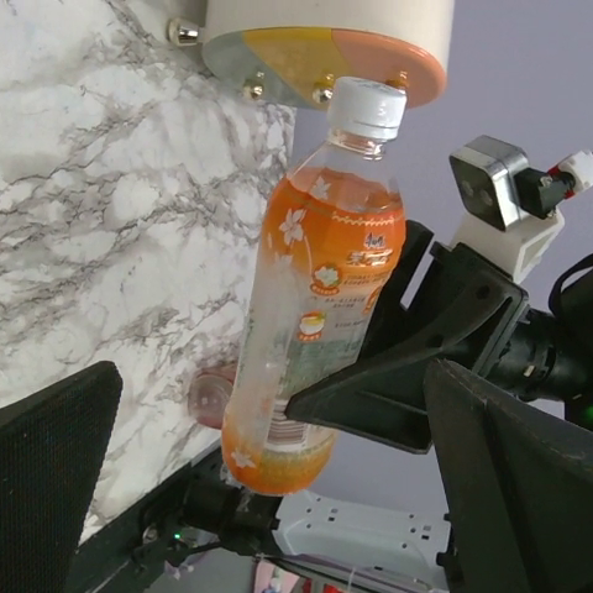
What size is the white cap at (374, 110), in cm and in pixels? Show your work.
True size ≈ 2.9 cm
Edges: (332, 98), (402, 118)
Size in the image = √((402 − 332)² + (118 − 98)²) = 73 px
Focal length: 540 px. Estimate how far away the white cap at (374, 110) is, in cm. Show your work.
Distance = focal length × true size / size in the image = 540 × 2.9 / 73 = 21.5 cm
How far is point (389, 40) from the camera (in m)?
0.432
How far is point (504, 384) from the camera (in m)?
0.314
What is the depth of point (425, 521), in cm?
60.5
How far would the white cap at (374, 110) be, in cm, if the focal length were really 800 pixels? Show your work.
Distance = focal length × true size / size in the image = 800 × 2.9 / 73 = 31.8 cm
